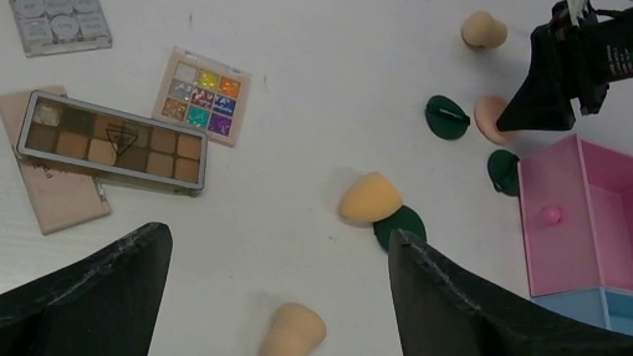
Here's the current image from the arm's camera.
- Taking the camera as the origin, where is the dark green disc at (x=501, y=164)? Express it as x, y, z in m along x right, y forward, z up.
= (0.222, 0.525, 0.019)
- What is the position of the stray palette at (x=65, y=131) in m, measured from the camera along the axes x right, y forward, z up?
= (-0.161, 0.340, 0.036)
